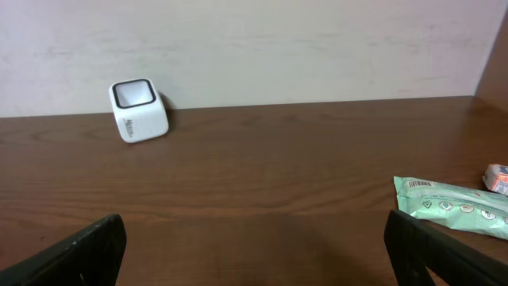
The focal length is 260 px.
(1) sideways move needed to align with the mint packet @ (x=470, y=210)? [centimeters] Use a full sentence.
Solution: Measured left/right from the fingertips, the mint packet @ (x=470, y=210) sits 24.2 cm right.
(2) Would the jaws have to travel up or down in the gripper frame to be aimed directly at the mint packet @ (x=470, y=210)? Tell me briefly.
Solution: Move down.
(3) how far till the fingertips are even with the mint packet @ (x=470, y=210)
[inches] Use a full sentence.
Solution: Along where the gripper points, the separation between its tips and the mint packet @ (x=470, y=210) is 6.2 in.
